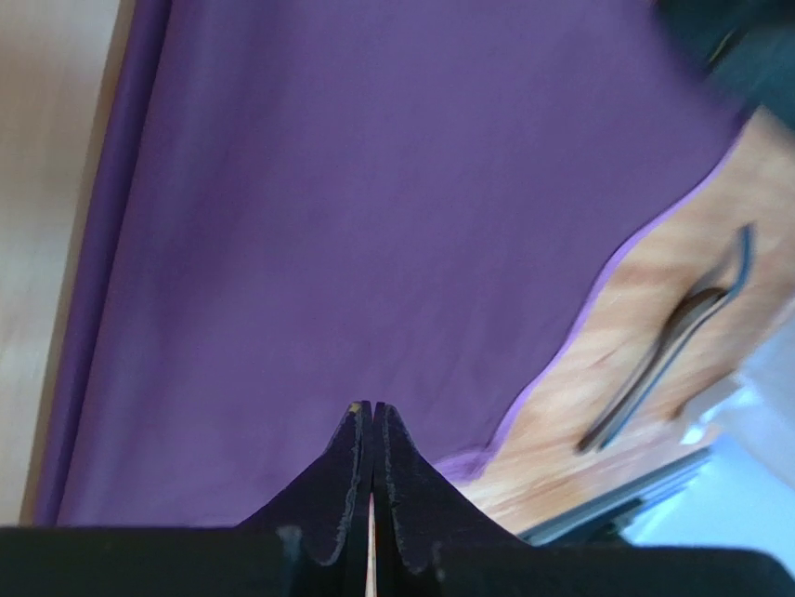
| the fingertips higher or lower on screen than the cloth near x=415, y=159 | lower |
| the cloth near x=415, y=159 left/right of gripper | right |
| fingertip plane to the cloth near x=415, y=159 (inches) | 3.2 |
